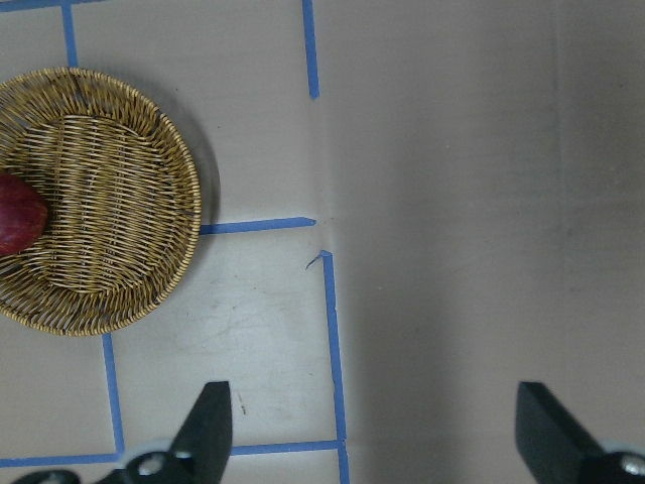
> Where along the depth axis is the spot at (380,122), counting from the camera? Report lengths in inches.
18.0
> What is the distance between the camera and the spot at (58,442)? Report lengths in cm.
50.5
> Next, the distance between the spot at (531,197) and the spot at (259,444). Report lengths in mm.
378
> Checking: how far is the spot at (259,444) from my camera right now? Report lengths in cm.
49.9
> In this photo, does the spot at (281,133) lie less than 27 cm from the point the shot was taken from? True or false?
false
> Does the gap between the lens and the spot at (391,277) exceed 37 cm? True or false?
true
